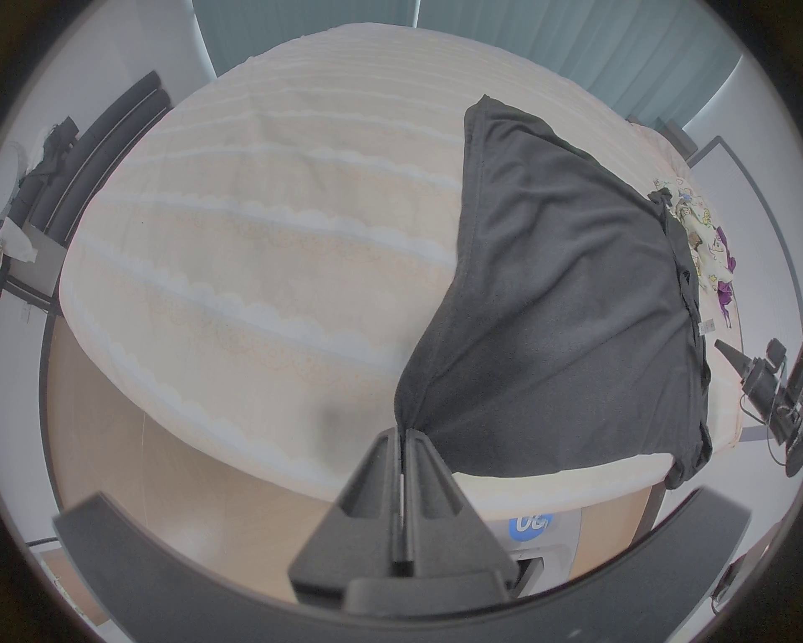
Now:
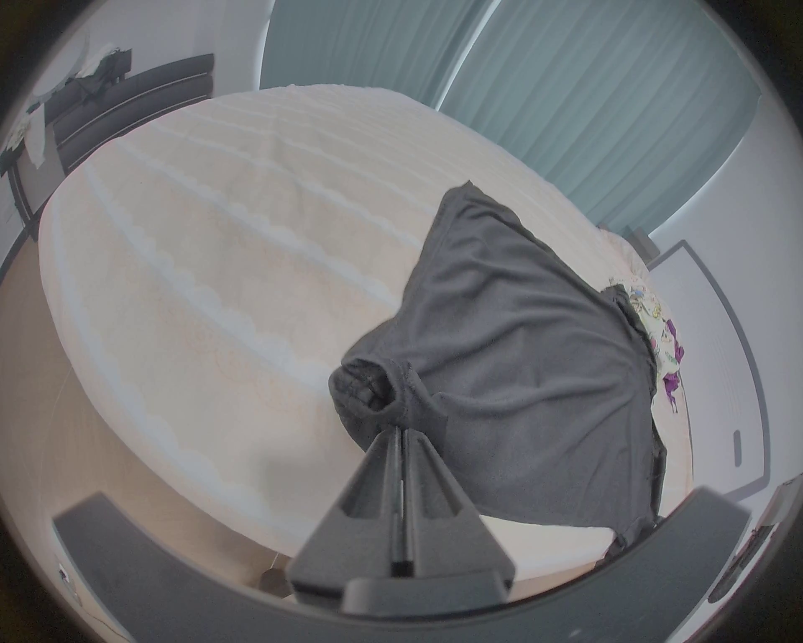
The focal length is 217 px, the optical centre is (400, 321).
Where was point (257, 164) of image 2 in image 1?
[251, 152]
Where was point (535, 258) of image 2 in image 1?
[578, 170]
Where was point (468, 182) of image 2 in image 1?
[484, 97]
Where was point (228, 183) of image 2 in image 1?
[231, 185]
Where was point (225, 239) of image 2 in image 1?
[255, 246]
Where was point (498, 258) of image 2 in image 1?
[544, 181]
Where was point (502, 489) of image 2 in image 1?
[581, 428]
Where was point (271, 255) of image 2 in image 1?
[310, 246]
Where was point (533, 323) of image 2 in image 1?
[592, 249]
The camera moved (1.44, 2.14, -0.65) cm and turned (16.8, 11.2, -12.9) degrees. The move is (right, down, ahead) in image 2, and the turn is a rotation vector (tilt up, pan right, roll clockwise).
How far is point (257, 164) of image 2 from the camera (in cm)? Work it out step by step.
Same point in image 1: (251, 152)
Lens distortion: too large to triangulate
Depth by eye ≈ 18.2 cm
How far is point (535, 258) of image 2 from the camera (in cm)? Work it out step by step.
Same point in image 1: (578, 170)
Lens distortion: too large to triangulate
Depth by eye ≈ 28.1 cm
